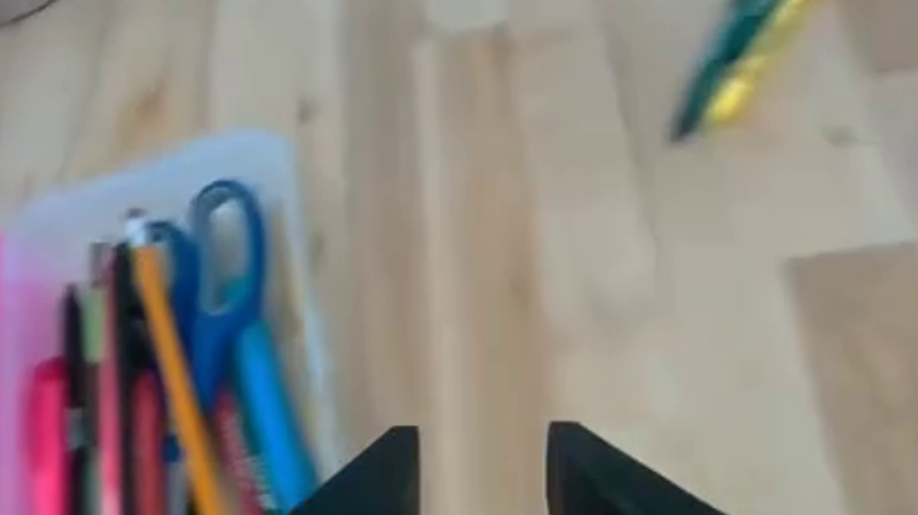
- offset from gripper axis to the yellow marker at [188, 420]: 9.6 cm to the left; 6.8 cm down.
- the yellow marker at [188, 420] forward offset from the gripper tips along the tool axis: 15.0 cm.
